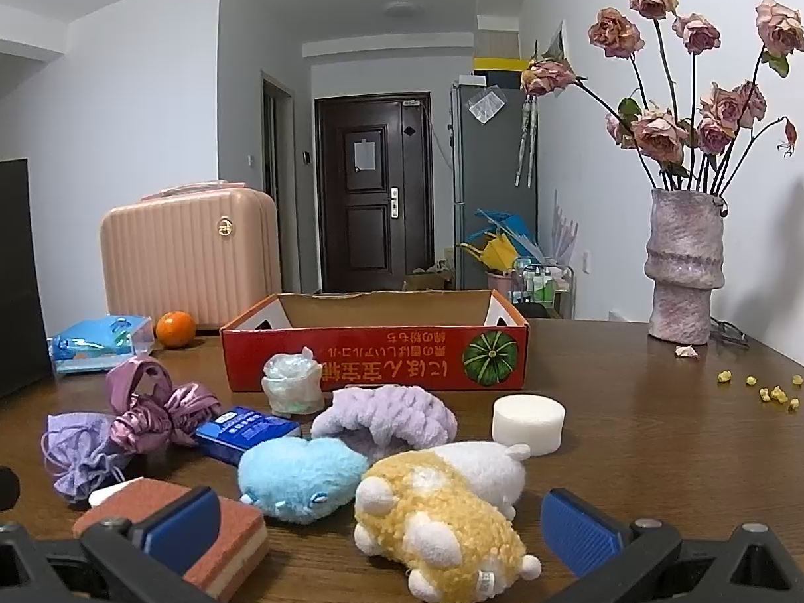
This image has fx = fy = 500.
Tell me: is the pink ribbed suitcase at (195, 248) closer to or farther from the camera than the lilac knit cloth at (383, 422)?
farther
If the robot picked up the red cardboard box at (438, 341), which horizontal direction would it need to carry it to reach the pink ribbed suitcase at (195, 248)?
left
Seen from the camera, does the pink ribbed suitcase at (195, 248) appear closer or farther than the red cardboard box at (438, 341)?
farther
